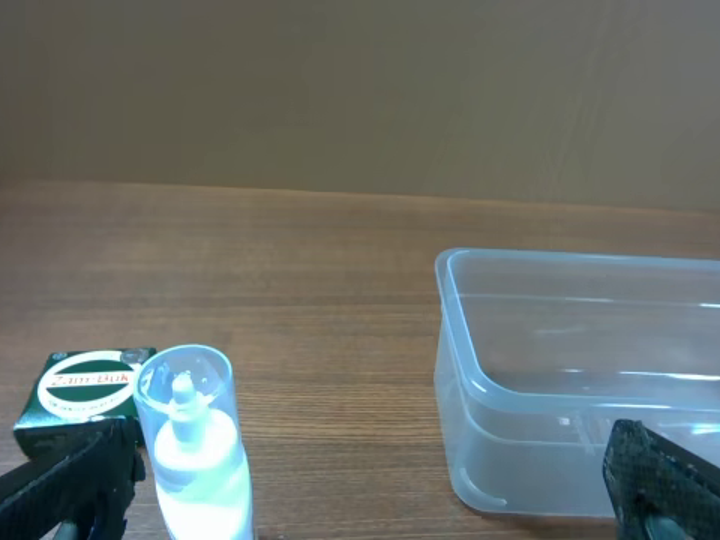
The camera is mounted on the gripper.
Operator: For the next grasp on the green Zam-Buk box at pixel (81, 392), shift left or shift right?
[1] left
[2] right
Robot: 1
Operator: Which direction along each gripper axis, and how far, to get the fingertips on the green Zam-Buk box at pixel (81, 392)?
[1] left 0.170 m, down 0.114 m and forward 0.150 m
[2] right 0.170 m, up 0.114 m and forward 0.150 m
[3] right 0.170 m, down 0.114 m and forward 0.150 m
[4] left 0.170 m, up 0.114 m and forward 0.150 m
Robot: 1
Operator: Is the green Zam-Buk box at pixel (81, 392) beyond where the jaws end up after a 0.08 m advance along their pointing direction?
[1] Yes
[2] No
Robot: 1
